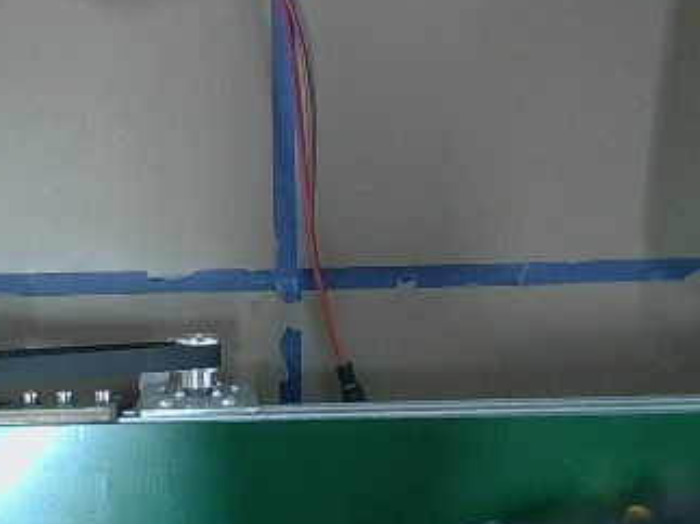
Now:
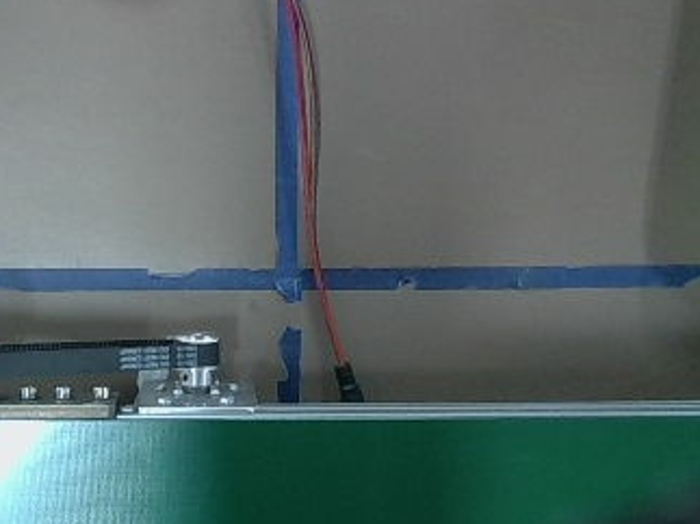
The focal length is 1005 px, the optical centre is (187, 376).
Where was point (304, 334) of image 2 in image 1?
[304, 334]
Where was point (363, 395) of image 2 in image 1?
[364, 394]
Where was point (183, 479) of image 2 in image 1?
[185, 481]
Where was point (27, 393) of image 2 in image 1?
[28, 397]
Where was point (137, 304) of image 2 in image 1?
[137, 307]
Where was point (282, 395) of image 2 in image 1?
[284, 395]
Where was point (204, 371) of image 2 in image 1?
[205, 373]
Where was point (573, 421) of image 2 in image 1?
[574, 416]
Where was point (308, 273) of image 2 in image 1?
[308, 274]
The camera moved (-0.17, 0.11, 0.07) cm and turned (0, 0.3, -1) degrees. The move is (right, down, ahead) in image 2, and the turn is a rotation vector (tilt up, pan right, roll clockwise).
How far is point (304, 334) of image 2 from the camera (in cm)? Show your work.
Same point in image 1: (304, 334)
Lens distortion: small
With the camera's turn undone = (304, 334) rotated by (0, -0.3, 1) degrees = (299, 336)
Shift in x = 299 - 304 = -5 px, too small to triangulate
Depth ≈ 45.3 cm
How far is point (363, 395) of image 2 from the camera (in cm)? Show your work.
Same point in image 1: (364, 394)
Lens distortion: small
With the camera's turn undone = (364, 394) rotated by (0, -0.3, 1) degrees = (358, 397)
Shift in x = 358 - 363 = -5 px, too small to triangulate
Depth ≈ 45.5 cm
